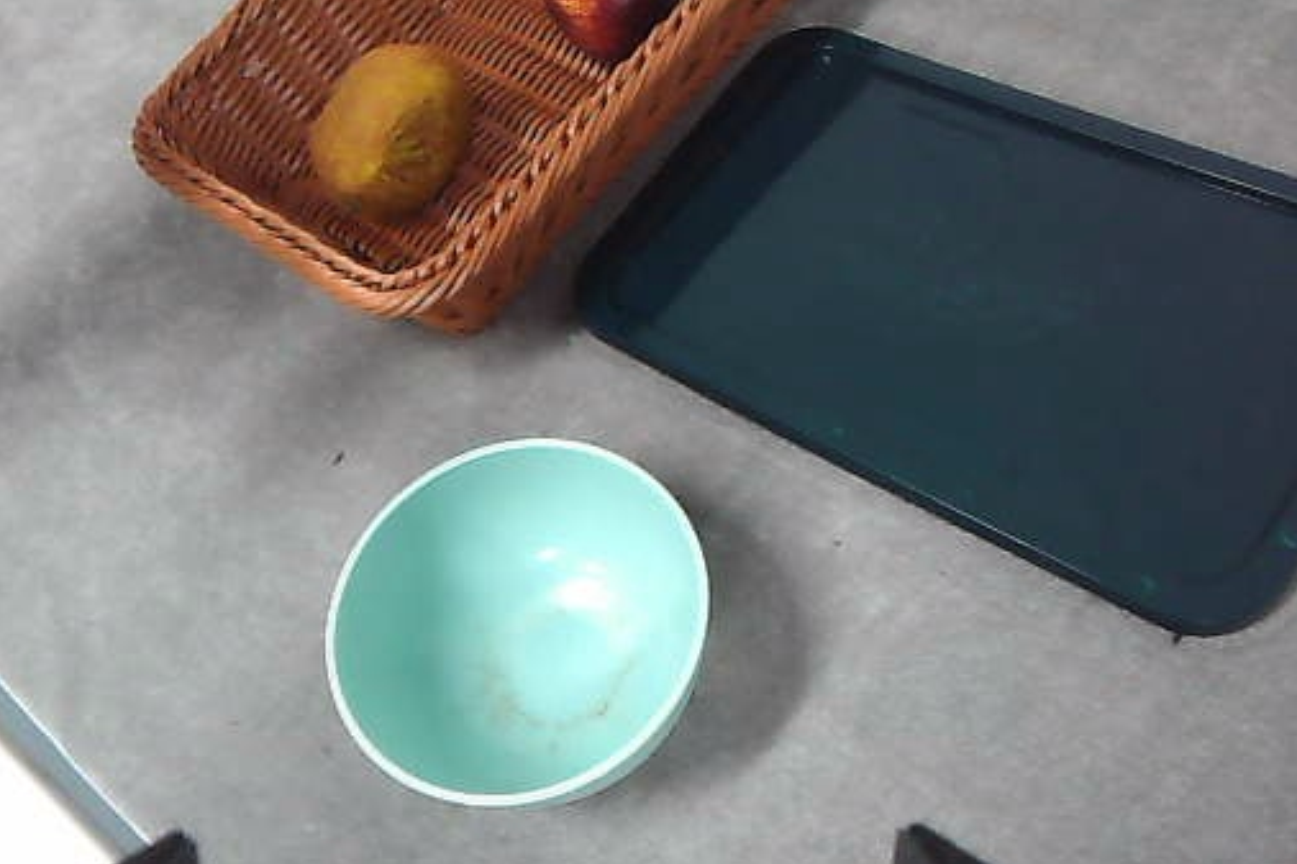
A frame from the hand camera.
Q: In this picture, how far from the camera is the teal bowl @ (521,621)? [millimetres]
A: 399
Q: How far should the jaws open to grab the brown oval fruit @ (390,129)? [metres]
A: 0.056
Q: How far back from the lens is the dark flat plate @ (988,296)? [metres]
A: 0.402
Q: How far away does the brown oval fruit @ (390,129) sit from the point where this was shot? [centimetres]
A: 44.8
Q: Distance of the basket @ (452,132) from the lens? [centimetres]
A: 46.0
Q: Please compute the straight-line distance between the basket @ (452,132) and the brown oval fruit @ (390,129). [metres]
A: 0.026
